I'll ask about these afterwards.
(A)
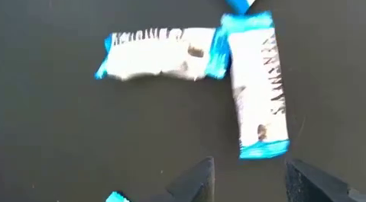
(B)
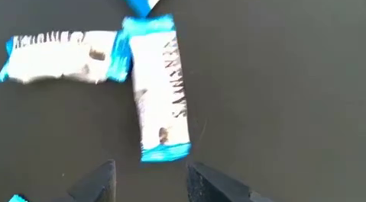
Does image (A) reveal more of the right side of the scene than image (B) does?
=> No
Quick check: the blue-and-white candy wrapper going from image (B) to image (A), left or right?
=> Right
